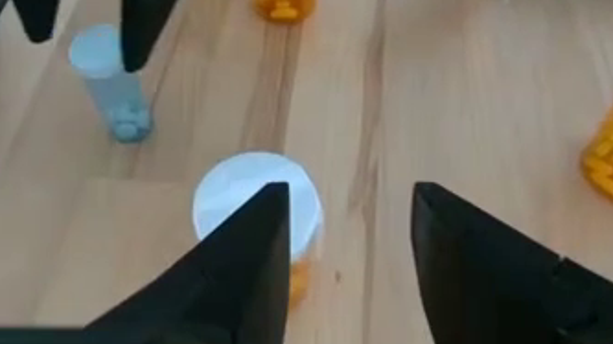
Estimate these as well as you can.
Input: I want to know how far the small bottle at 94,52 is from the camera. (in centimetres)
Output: Around 26.0 centimetres
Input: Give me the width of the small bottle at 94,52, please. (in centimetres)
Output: Around 2.2 centimetres
